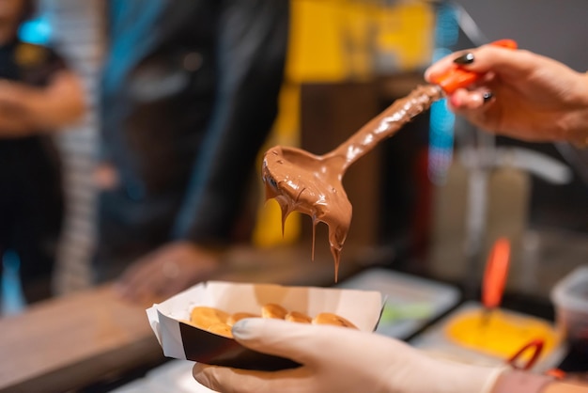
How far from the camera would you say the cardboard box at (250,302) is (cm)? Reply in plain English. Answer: About 50.1cm from the camera.
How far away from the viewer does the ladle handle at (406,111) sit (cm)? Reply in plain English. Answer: The depth is 51.4cm.
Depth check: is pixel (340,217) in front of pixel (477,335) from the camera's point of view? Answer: Yes
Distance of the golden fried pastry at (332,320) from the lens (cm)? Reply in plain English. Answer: Roughly 46.5cm from the viewpoint.
